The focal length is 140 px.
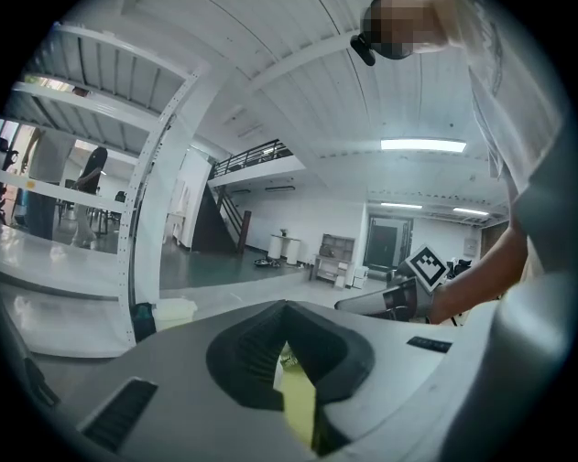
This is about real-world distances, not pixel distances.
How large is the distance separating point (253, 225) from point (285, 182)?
2.083 meters

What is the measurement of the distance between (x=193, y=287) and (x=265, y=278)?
1.161 meters

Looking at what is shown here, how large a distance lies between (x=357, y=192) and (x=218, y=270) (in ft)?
12.555

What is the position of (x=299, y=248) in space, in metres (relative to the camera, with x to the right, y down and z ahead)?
(0.296, 0.514, 4.030)

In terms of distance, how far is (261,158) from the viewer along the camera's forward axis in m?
4.477

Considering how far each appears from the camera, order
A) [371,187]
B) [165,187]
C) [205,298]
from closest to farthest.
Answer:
[165,187], [205,298], [371,187]

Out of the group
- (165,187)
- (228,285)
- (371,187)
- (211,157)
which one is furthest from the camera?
(211,157)

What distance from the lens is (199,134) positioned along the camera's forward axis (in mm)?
5307

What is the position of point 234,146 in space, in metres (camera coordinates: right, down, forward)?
(-3.017, -4.631, 6.572)

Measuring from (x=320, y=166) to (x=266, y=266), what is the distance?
2.658 m

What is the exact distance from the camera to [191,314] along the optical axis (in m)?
0.790

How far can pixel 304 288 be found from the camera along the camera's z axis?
113.76 inches

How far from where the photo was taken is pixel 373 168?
266.9 centimetres

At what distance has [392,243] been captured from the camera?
5619mm

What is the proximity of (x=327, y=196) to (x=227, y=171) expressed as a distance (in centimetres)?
476.3

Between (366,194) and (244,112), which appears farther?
(244,112)

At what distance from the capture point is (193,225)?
108.82 inches

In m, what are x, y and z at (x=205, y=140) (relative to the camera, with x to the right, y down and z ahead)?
(-4.371, -4.753, 5.790)

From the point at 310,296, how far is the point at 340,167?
294.3 cm

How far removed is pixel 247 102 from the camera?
1378mm

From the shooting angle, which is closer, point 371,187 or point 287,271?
point 287,271

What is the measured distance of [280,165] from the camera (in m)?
3.463

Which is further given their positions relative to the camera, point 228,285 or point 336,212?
point 336,212
